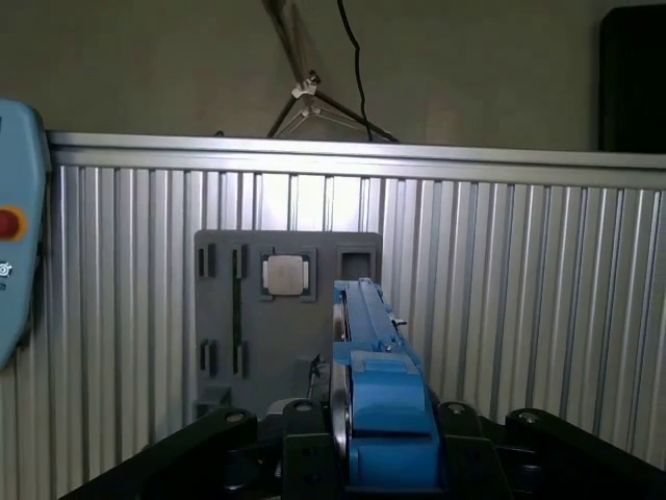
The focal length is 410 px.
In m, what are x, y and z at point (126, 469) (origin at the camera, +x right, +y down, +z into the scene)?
(-0.044, 0.046, 0.087)

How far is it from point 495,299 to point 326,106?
2.990 ft

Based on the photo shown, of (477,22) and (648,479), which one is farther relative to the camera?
(477,22)

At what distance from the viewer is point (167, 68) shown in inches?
49.18

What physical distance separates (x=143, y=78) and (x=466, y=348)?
4.124 feet

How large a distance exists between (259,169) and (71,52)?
121.5 centimetres

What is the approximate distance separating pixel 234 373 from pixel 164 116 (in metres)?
1.06

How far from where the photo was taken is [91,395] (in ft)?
1.54

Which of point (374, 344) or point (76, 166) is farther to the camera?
point (76, 166)

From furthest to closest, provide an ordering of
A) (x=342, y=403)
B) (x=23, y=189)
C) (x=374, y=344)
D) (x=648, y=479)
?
(x=23, y=189), (x=374, y=344), (x=342, y=403), (x=648, y=479)

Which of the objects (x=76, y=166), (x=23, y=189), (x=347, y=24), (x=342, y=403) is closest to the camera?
(x=342, y=403)

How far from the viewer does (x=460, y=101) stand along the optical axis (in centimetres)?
122.1

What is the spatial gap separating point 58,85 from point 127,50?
24.5 cm

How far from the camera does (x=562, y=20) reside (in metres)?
1.21

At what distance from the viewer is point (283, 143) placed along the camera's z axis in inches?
17.85

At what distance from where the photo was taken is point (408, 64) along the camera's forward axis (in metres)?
1.22

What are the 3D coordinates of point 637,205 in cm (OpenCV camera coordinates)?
(33.9, -5.6, 45.3)

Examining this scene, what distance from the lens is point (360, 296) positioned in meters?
0.21

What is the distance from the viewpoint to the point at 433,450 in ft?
0.33

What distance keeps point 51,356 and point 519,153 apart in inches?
22.84

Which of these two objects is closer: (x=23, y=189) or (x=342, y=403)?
(x=342, y=403)

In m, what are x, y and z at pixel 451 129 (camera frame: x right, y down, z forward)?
(0.353, -0.376, 1.224)

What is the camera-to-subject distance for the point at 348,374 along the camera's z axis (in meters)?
0.12
